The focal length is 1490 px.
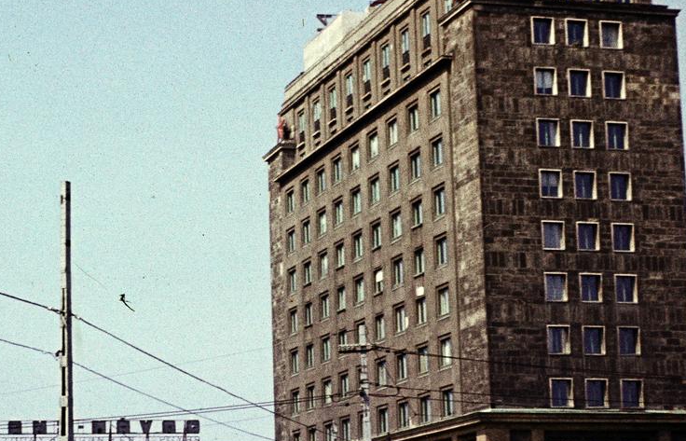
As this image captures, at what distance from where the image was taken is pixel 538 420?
79.7m

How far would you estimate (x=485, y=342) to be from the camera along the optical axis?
8085 centimetres

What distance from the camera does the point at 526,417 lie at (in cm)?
7934

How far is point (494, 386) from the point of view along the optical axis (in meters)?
80.4

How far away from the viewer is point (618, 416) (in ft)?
267
